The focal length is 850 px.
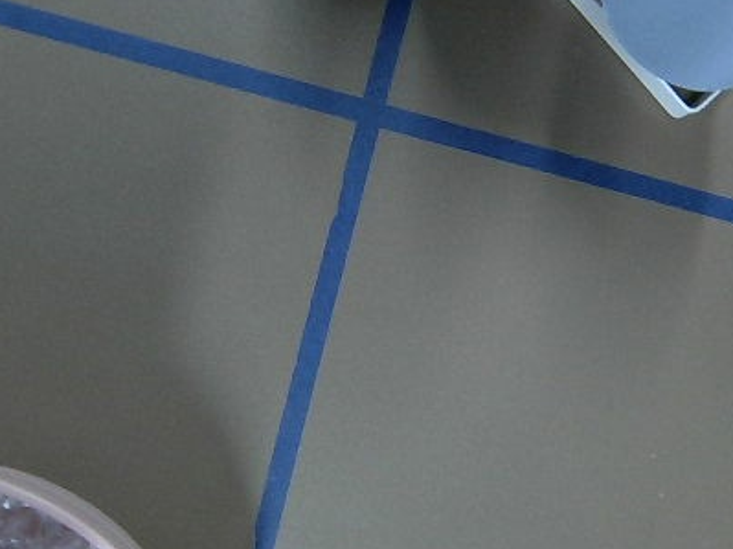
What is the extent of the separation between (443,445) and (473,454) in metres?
0.013

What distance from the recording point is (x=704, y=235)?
371 millimetres

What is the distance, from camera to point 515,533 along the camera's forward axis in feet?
1.202

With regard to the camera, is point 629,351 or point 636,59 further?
point 629,351

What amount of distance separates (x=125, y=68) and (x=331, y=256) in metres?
0.114

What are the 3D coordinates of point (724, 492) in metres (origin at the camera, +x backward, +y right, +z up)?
(-0.375, 0.158, -0.097)

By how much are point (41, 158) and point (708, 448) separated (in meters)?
0.310

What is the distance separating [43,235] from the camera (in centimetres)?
34.6

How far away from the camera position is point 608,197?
36.7 cm

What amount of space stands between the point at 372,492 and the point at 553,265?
12.5cm

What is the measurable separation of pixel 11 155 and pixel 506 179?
8.03 inches

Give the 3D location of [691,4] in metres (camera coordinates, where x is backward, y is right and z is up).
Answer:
(-0.271, 0.103, 0.086)

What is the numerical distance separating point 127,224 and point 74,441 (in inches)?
3.62

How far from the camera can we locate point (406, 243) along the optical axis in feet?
1.180

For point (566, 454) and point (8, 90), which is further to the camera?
point (566, 454)

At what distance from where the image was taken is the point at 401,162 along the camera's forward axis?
359 mm

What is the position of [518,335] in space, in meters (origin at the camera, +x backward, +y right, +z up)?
(-0.365, 0.066, -0.026)

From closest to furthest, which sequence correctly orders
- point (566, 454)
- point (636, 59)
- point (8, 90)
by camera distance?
1. point (636, 59)
2. point (8, 90)
3. point (566, 454)

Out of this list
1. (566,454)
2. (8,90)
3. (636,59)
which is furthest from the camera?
(566,454)

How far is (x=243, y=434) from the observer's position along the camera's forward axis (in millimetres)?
355

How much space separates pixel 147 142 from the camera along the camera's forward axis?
0.349 m

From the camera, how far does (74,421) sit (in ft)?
1.144
